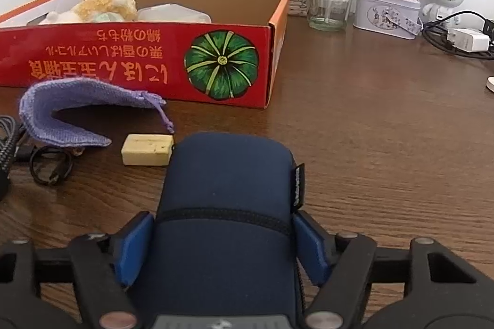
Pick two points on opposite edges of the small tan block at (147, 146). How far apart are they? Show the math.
Physical size: about 2.2 cm
Opposite edges: (147, 134), (147, 166)
Size in the image = 166 - 134 = 32 px
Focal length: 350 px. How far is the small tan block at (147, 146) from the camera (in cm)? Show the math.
Depth = focal length * physical size / size in the image = 350 * 2.2 / 32 = 24.1 cm
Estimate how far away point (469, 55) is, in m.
0.430
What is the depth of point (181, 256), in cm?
11.5
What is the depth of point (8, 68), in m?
0.320
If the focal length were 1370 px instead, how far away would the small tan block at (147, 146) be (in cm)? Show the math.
Depth = focal length * physical size / size in the image = 1370 * 2.2 / 32 = 94.2 cm
